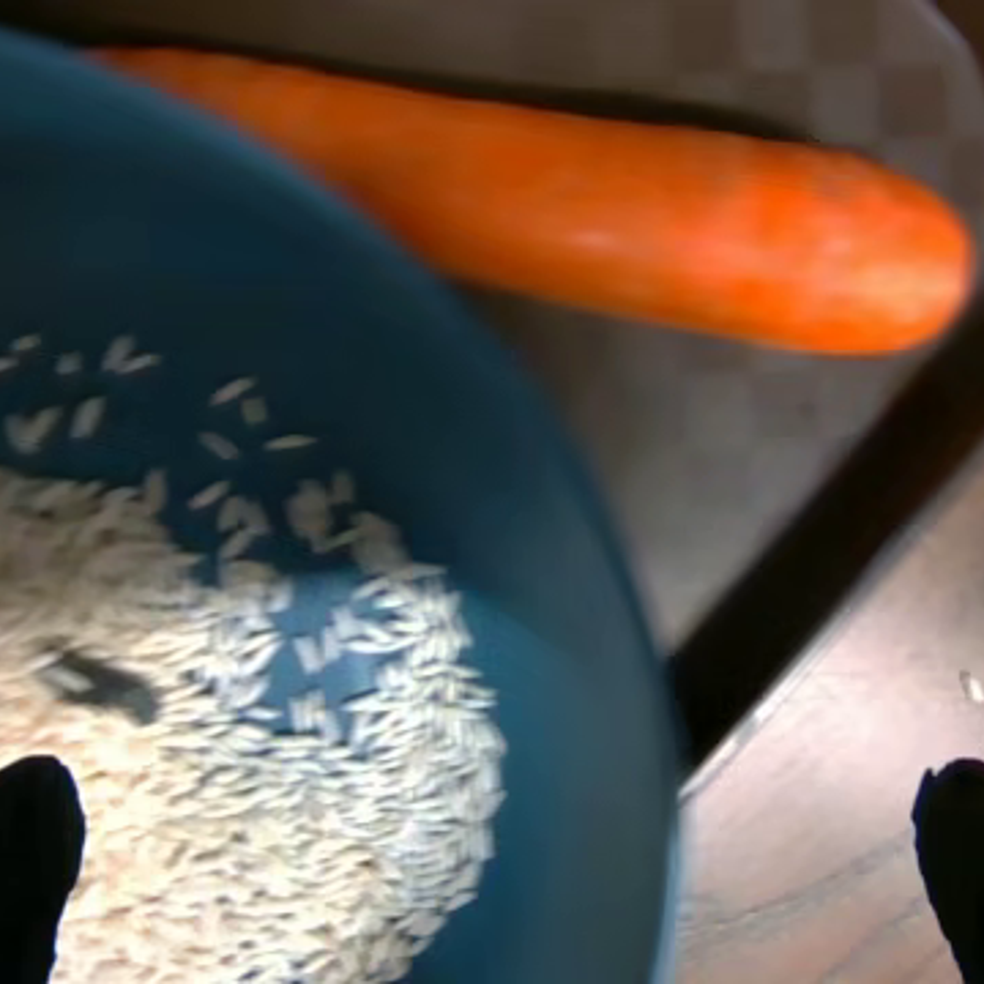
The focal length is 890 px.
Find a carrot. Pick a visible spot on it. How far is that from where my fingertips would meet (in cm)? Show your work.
Where the fingertips would meet: pixel (497, 806), depth ≈ 9.5 cm
Carrot: pixel (703, 230), depth ≈ 12.8 cm
Forward = object depth - fingertip depth = 12.8 - 9.5 = 3.3 cm
Right of the fingertips ≈ 2.9 cm
Down from the fingertips ≈ -7.1 cm
Distance = sqrt(forward^2 + right^2 + down^2) = sqrt(3.3^2 + 2.9^2 + (-7.1)^2) = 8.3 cm
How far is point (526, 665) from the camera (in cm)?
14.1
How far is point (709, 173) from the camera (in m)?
0.128
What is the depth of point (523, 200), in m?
0.128
